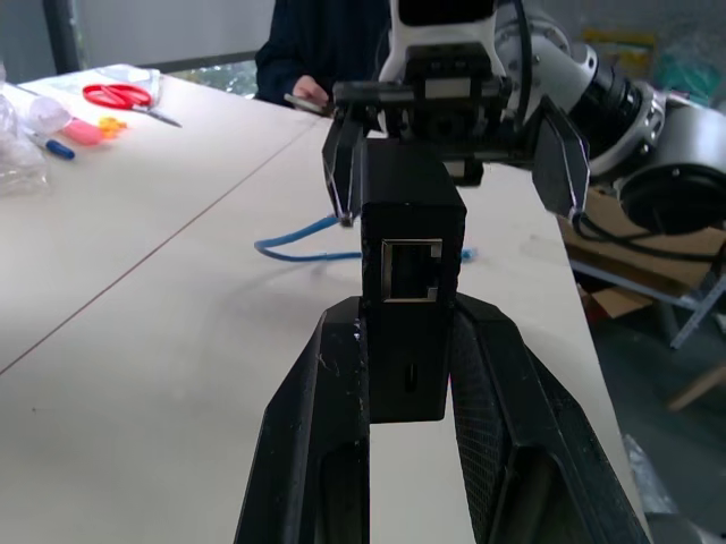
The depth of pixel [553, 400] is 2.6 in.
As far as I can tell, pixel [473, 77] is 6.7 in from the camera.
From the lens, pixel [380, 353] is about 3.7 in away.
Comparing pixel [310, 387] with pixel [312, 111], the object at greater depth is pixel [312, 111].
Measured from the camera, pixel [243, 298] is 13.5 in away.
Pixel [619, 170] sits 11.0 in from the camera.
